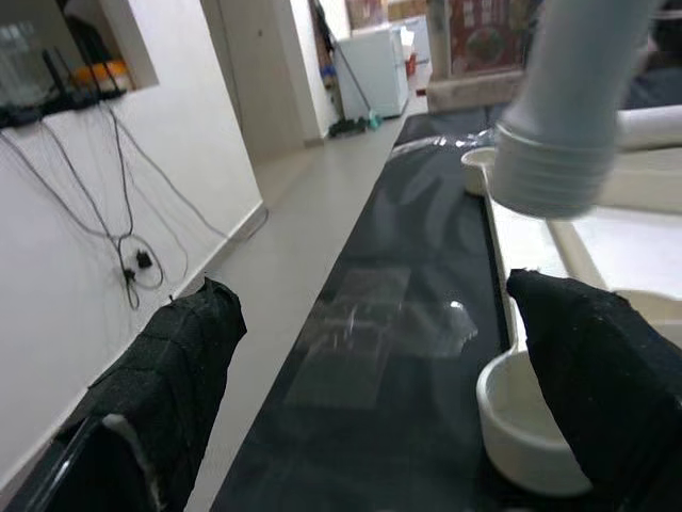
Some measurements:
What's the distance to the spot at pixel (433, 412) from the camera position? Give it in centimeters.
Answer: 22 cm
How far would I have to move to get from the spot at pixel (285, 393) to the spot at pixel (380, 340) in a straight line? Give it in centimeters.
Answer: 7 cm
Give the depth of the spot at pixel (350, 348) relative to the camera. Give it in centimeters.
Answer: 28 cm
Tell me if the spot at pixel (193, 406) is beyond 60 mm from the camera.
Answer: yes
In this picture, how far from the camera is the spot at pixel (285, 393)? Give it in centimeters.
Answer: 25 cm
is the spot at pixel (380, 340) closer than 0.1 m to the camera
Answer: no
